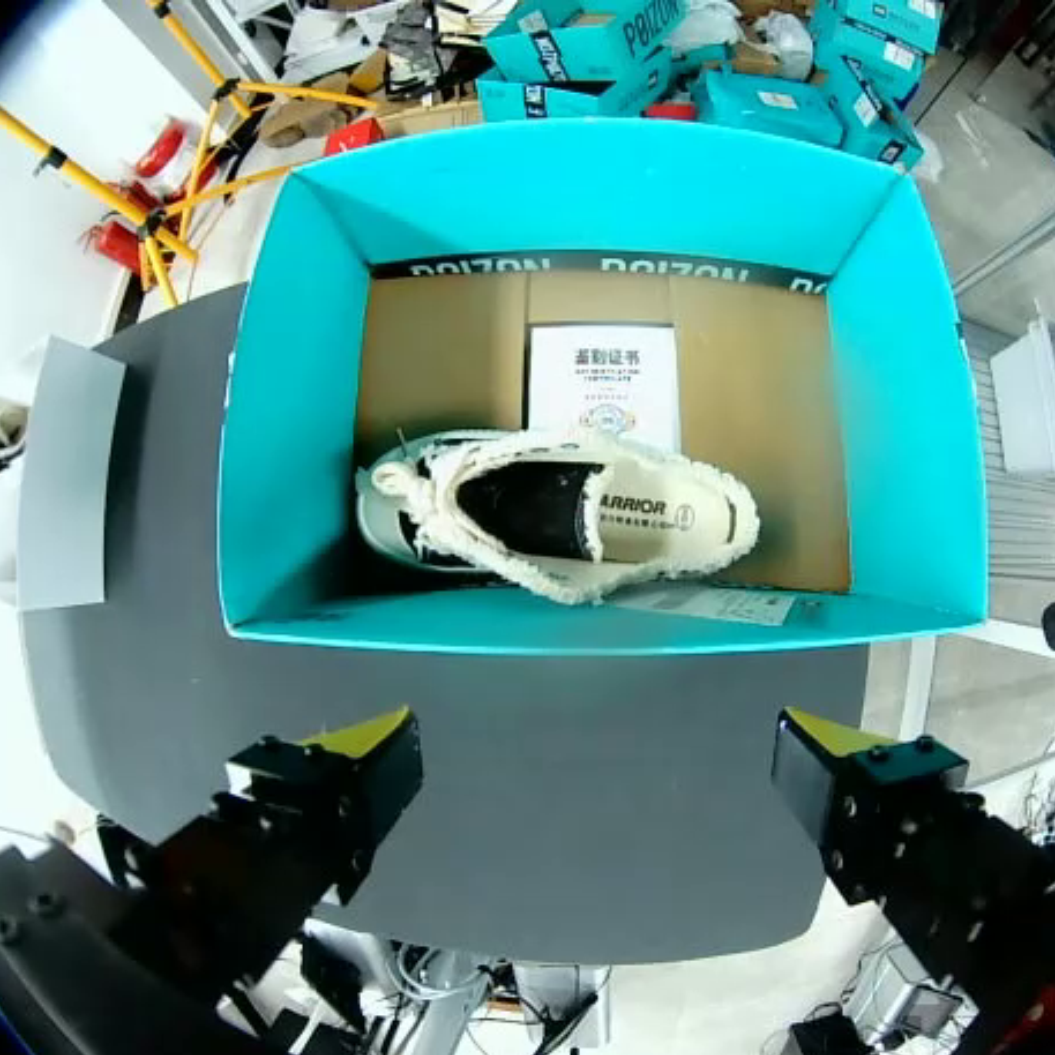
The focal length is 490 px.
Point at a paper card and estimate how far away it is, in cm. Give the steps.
Location: (603, 382)
Endpoints: (527, 386), (677, 386)
Apparent size = 677 - 527 = 150 px
Actual size ≈ 11.2 cm
Distance from the camera = focal length · actual size / apparent size = 490 · 11.2 / 150 = 36.6 cm
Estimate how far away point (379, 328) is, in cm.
33.8
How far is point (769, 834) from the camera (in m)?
0.355
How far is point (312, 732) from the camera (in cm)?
34.9
